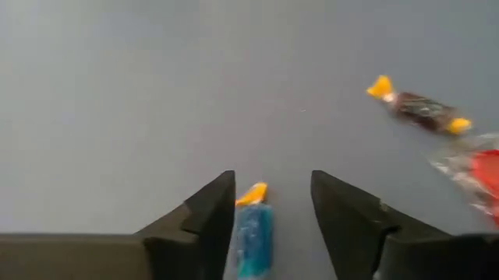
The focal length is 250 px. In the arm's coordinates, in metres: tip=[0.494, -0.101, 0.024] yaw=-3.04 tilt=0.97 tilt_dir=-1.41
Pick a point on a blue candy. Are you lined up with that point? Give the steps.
Blue candy: pixel (253, 230)
Going straight down, the gripper lands at: (275, 204)
Gap right in the picture ≈ -0.011 m
Gap up in the picture ≈ -0.015 m
Picture right, in the arm's axes = (cos(yaw), sin(yaw)) = (cos(-3.04), sin(-3.04)) = (-0.995, -0.101)
Picture up, in the arm's axes = (-sin(yaw), cos(yaw)) = (0.101, -0.995)
Move = gap right × picture right + gap up × picture up = -0.011 × (-0.995, -0.101) + (-0.015) × (0.101, -0.995) = (0.009, 0.016) m
New position = tip + move = (0.494, -0.101) + (0.009, 0.016) = (0.503, -0.085) m
Distance to move = √(0.009² + 0.016²) = 0.018 m
Lined up (within 0.02 m)? 0.018 < 0.02, so yes
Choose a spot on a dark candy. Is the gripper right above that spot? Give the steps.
Dark candy: pixel (419, 106)
Going straight down, the gripper lands at: (275, 204)
Gap right in the picture ≈ 0.087 m
Gap up in the picture ≈ 0.052 m
Picture right, in the arm's axes = (cos(yaw), sin(yaw)) = (cos(-3.04), sin(-3.04)) = (-0.995, -0.101)
Picture up, in the arm's axes = (-sin(yaw), cos(yaw)) = (0.101, -0.995)
Move = gap right × picture right + gap up × picture up = 0.087 × (-0.995, -0.101) + 0.052 × (0.101, -0.995) = (-0.081, -0.061) m
New position = tip + move = (0.494, -0.101) + (-0.081, -0.061) = (0.413, -0.162) m
Distance to move = √((-0.081)² + (-0.061)²) = 0.101 m
Lined up (within 0.02 m)? 0.101 ≥ 0.02, so no
